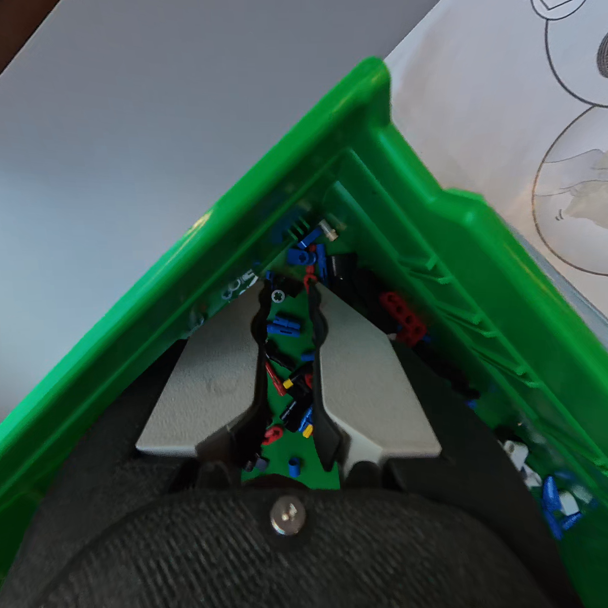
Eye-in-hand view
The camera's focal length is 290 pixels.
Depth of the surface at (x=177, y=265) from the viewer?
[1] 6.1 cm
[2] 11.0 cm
1
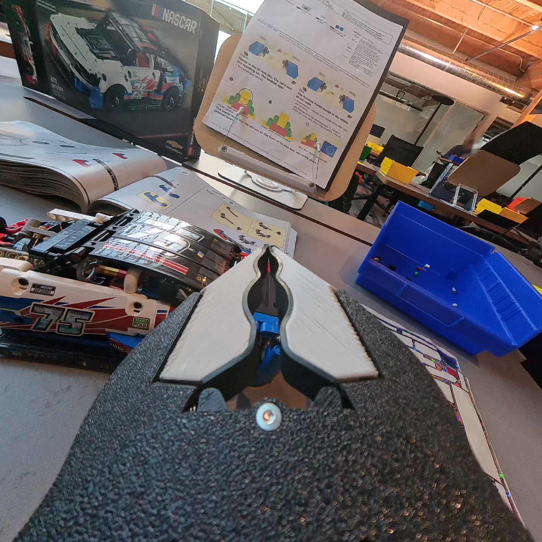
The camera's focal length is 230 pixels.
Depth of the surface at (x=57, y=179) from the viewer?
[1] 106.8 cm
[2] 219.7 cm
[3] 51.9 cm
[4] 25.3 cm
4
